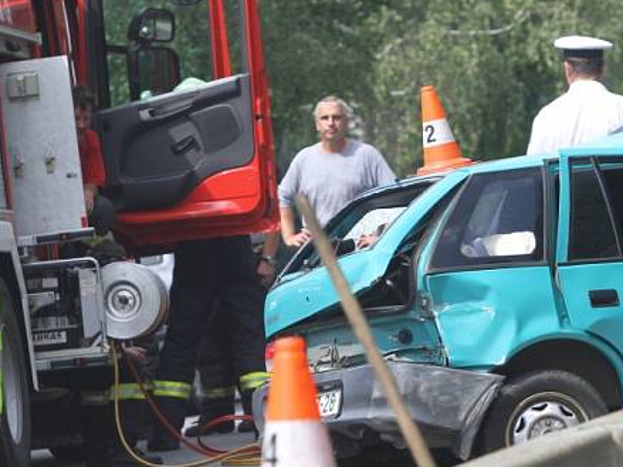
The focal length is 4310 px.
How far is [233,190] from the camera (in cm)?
2727

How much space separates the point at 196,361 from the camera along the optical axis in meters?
27.6

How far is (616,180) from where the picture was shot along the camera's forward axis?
63.7 ft

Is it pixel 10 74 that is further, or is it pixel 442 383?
pixel 10 74

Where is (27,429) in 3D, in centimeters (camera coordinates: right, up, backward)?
(-158, -109, -2408)

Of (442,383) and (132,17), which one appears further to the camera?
(132,17)

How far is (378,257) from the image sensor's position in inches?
737

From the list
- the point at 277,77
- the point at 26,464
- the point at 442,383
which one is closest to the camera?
the point at 442,383

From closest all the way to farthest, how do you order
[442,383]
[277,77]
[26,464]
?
1. [442,383]
2. [26,464]
3. [277,77]

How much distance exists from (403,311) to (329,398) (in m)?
0.56

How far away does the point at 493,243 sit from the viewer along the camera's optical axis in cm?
1885

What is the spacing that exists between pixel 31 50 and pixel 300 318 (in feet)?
26.4

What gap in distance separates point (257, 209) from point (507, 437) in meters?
9.38

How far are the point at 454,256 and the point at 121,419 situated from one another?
838 centimetres

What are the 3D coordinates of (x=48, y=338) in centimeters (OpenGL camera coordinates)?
(-152, -61, -2496)

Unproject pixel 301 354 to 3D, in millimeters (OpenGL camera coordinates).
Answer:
(-23, -279, -9960)

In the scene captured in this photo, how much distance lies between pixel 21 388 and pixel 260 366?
14.4 feet

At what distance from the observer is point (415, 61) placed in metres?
79.6

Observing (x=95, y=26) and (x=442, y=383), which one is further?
(x=95, y=26)

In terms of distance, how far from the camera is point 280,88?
203 feet

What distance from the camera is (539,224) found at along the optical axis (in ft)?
62.0

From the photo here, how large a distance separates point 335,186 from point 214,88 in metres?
1.33

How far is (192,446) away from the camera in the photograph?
25941 mm
